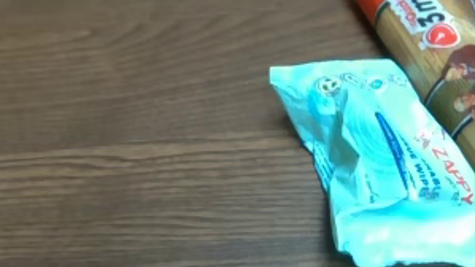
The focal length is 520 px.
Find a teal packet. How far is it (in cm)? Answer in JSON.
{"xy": [413, 212], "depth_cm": 23.4}
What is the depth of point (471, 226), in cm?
23.1
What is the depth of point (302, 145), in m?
0.298
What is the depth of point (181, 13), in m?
0.404
